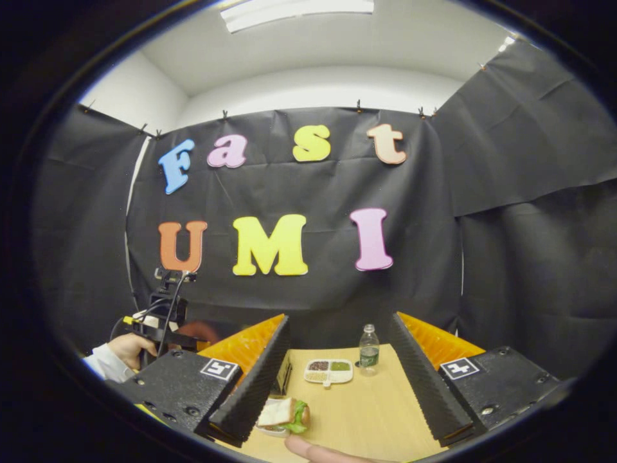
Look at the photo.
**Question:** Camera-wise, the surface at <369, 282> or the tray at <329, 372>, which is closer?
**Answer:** tray at <329, 372>

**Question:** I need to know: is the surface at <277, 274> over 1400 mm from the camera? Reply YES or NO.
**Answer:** NO

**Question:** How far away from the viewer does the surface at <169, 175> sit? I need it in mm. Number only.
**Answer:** 963

